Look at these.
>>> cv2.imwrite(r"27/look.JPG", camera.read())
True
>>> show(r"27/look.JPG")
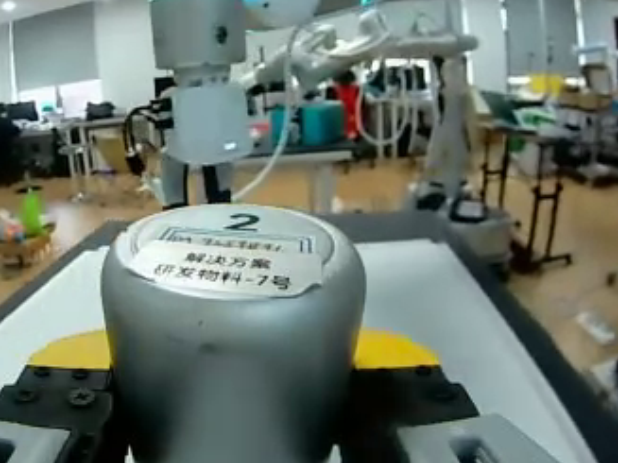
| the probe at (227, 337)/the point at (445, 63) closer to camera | probe at (227, 337) |
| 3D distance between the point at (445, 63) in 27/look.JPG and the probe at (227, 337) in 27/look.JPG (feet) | 7.5 |
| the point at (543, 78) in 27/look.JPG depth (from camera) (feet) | 12.5 |
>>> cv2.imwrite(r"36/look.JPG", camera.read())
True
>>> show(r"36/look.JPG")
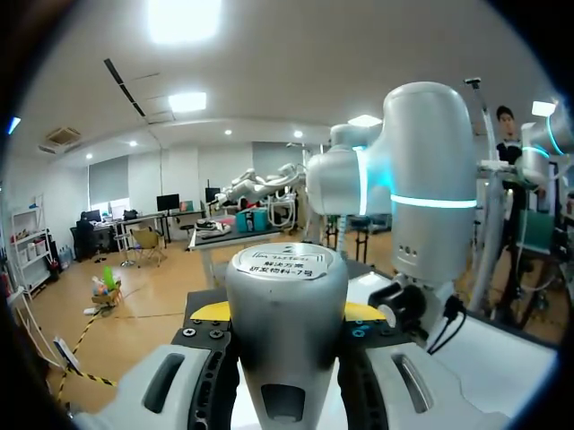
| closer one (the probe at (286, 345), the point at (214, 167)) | probe at (286, 345) |
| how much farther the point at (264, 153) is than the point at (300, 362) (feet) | 15.8 |
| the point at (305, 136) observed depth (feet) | 15.8 |
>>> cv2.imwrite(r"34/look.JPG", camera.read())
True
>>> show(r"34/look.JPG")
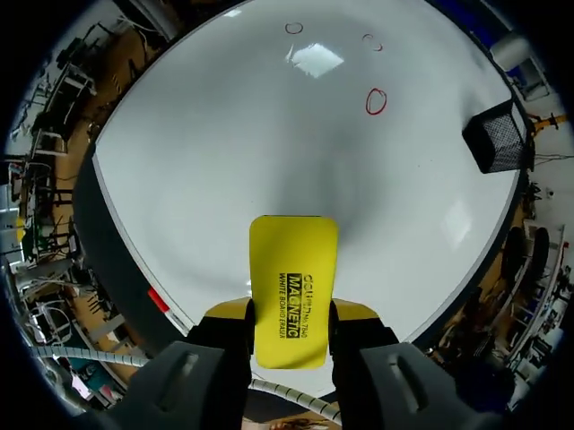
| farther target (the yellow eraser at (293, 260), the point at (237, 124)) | point at (237, 124) |
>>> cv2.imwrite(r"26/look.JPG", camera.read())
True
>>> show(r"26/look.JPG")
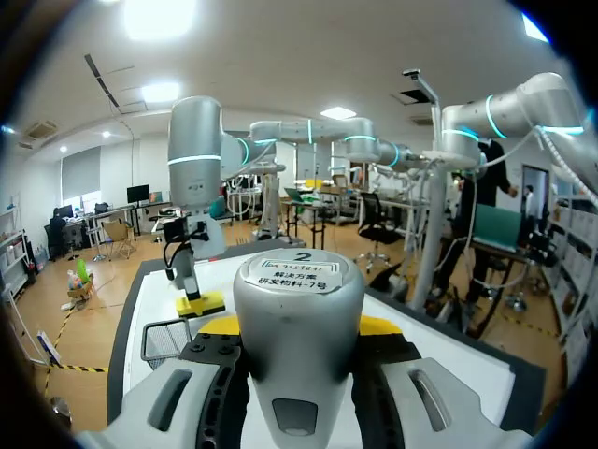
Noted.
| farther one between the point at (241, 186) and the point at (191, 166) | point at (241, 186) |
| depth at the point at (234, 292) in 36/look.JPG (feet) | 0.2 |
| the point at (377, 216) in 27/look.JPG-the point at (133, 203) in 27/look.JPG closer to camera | point at (377, 216) in 27/look.JPG |
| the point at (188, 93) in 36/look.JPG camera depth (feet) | 6.5 |
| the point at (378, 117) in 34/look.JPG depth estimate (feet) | 0.5 |
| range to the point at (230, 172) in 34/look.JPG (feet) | 0.6 |
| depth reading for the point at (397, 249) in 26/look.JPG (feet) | 9.8 |
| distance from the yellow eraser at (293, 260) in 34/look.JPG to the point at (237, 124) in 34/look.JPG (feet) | 0.5 |
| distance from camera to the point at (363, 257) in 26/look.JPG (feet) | 8.5 |
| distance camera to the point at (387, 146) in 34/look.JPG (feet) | 0.6 |
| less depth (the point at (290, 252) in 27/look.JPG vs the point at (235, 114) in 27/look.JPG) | point at (290, 252) in 27/look.JPG |
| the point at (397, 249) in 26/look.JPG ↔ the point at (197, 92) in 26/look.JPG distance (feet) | 14.0 |
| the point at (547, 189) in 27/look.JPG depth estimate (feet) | 10.6 |
